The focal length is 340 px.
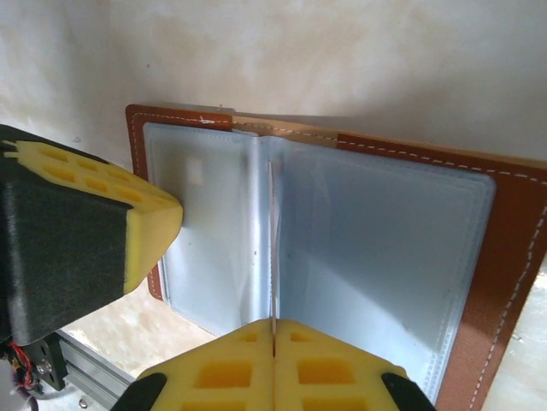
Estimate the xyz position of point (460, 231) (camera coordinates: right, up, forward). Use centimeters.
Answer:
(5.5, -0.7, 9.8)

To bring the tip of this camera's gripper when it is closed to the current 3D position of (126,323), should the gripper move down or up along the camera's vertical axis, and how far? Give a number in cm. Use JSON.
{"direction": "down", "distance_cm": 4.2}

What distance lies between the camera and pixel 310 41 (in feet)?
0.34

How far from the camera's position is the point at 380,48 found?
3.77 inches

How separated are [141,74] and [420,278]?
136 mm

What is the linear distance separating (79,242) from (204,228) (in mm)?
50

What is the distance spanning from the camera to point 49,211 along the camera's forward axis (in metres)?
0.10

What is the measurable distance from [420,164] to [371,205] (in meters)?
0.02

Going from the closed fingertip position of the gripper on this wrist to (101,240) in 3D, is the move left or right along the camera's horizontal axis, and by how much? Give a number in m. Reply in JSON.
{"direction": "left", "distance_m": 0.057}

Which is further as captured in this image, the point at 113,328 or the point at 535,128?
the point at 113,328

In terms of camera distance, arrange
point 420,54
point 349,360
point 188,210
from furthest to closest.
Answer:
point 188,210 > point 420,54 > point 349,360

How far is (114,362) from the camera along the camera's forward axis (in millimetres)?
257

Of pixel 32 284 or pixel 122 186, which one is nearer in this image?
pixel 32 284

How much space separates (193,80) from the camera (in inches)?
5.17

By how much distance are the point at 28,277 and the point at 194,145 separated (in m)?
0.07

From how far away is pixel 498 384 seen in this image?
112mm

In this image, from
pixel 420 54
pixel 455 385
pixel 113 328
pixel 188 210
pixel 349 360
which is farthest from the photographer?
pixel 113 328

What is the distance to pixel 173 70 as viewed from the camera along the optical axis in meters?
0.14

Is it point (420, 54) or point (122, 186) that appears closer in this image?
point (420, 54)

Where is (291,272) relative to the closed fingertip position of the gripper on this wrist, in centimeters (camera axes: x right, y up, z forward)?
(0.6, 1.0, 4.1)

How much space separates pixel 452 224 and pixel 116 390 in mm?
294

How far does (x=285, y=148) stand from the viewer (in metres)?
0.12

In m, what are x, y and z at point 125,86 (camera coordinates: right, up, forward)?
(-0.067, 0.055, 0.151)

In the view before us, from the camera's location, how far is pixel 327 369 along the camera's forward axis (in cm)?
7.1

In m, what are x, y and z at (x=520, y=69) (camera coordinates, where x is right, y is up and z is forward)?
(0.061, 0.034, 0.082)

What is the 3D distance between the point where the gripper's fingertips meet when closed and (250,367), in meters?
0.03

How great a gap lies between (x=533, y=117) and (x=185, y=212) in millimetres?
125
